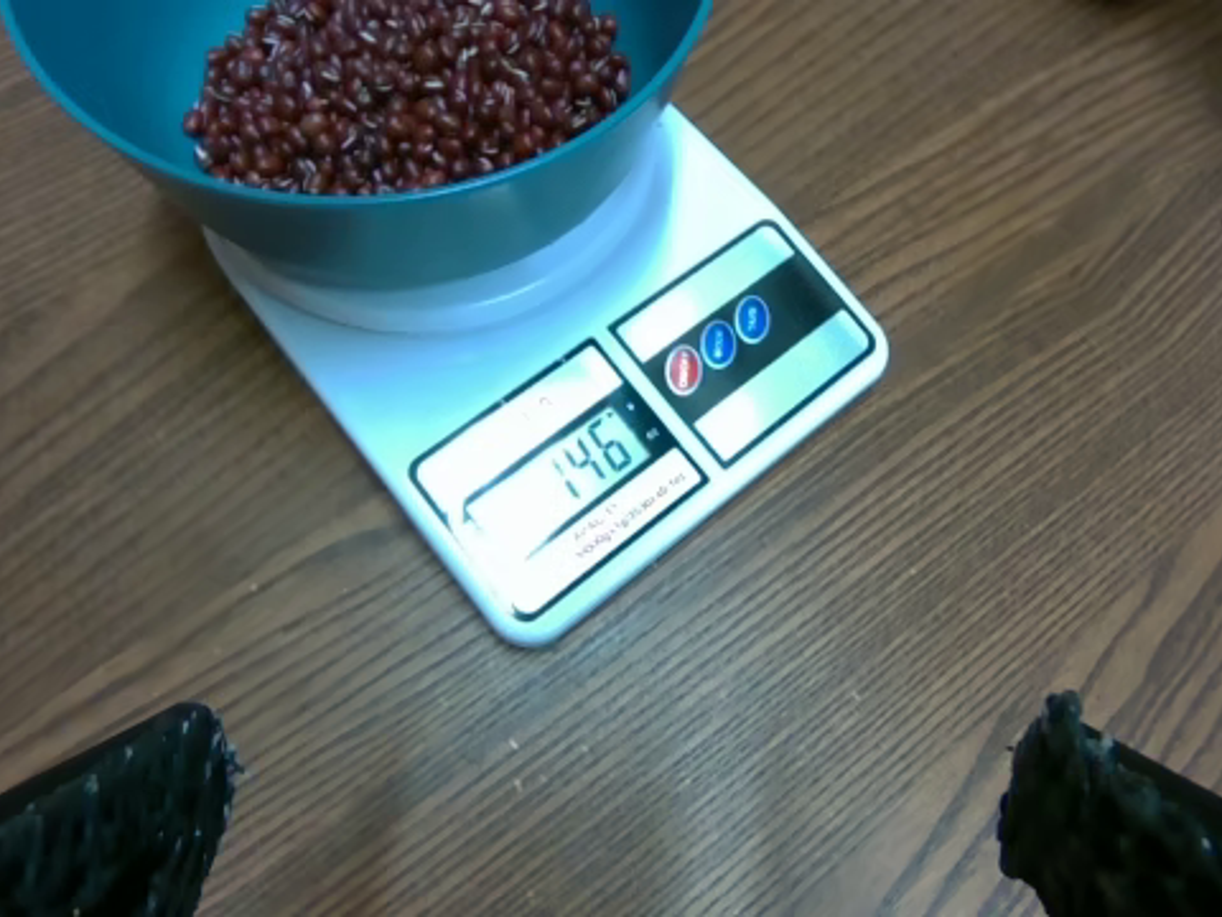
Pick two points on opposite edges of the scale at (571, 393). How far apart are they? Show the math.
True span: about 15.0 cm
Opposite edges: (363, 452), (735, 168)
Apparent span = sqrt((735 - 363)^2 + (452 - 168)^2) = 468 px
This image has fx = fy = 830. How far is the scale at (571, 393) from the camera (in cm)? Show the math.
Depth = focal length * true span / apparent span = 830 * 15.0 / 468 = 26.6 cm
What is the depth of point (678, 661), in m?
0.237
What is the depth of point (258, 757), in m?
0.221
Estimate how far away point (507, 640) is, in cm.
22.4
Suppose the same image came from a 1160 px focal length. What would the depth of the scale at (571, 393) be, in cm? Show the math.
Depth = focal length * true span / apparent span = 1160 * 15.0 / 468 = 37.2 cm
